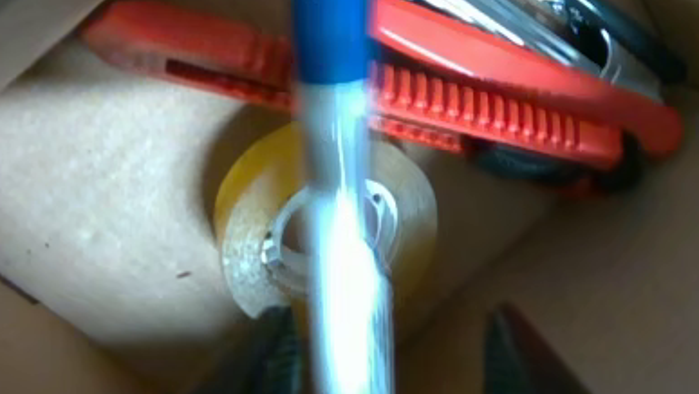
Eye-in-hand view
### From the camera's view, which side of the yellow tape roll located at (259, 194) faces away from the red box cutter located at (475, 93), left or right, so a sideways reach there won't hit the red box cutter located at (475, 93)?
left

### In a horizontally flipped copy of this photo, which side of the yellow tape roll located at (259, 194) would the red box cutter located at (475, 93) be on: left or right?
left

